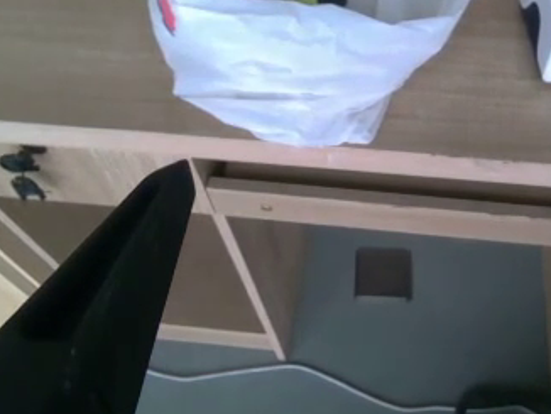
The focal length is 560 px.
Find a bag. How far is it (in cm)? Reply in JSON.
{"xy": [293, 68], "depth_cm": 38.2}
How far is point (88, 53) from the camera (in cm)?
47.9
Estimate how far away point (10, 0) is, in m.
0.517
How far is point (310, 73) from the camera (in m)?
0.386
